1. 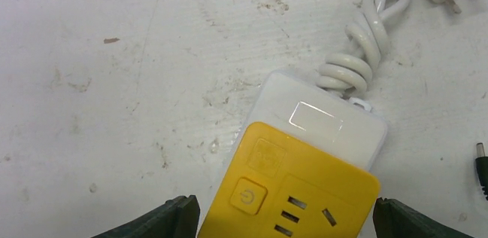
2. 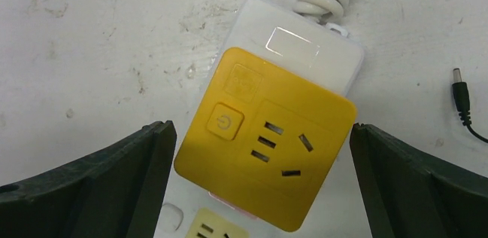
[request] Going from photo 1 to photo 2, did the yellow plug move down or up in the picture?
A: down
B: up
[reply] B
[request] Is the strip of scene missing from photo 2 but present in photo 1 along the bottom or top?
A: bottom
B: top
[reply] B
